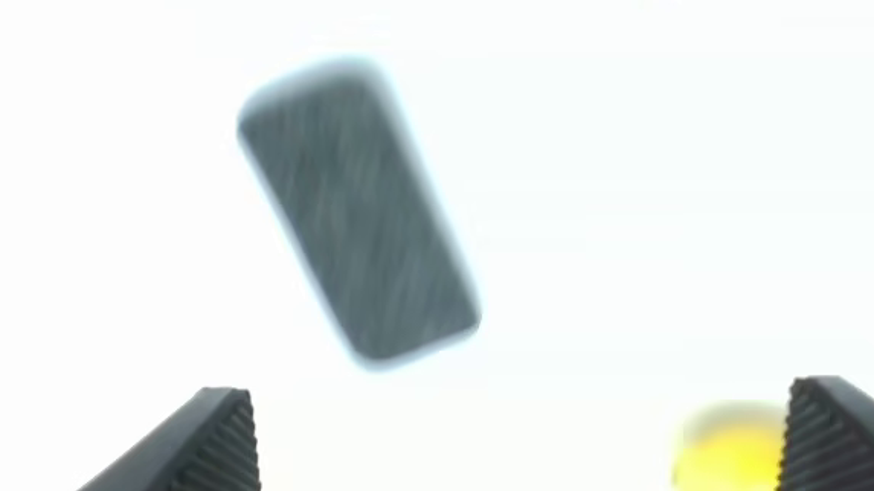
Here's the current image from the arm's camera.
- left or right for the eraser located at (x=359, y=211)
= left
- How far to go forward till I'm level with the eraser located at (x=359, y=211) (cm)? Number only.
= 17.9
